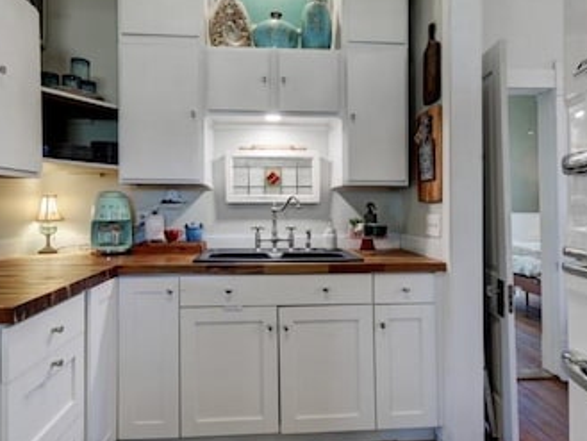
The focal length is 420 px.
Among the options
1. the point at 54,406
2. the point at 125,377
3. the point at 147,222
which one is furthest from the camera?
the point at 147,222

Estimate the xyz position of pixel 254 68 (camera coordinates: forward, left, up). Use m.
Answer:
(2.28, 0.22, 0.84)

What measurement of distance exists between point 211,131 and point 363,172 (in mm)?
961

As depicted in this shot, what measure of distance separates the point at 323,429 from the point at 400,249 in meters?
1.12

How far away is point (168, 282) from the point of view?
199 cm

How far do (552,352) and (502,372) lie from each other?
45.7 inches

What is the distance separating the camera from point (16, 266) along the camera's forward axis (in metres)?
1.91

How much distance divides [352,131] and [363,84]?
26 cm

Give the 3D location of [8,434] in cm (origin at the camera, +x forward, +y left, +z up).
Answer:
(119, 80, -59)

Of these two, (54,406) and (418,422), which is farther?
(418,422)

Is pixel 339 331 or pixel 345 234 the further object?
pixel 345 234

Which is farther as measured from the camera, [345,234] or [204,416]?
[345,234]

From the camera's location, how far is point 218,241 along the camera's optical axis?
2626mm

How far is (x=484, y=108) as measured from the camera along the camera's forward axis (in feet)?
7.24

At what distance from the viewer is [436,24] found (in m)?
2.13

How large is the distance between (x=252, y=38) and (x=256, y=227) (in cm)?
111

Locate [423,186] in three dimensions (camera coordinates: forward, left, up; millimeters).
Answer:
(2271, -696, 190)

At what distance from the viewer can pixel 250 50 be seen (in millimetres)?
2266

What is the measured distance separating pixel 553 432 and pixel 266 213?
6.49 feet

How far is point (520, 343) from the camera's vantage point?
3599 mm

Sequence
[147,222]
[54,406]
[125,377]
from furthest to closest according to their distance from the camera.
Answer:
1. [147,222]
2. [125,377]
3. [54,406]

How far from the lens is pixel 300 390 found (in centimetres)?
204

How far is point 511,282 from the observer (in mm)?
2110
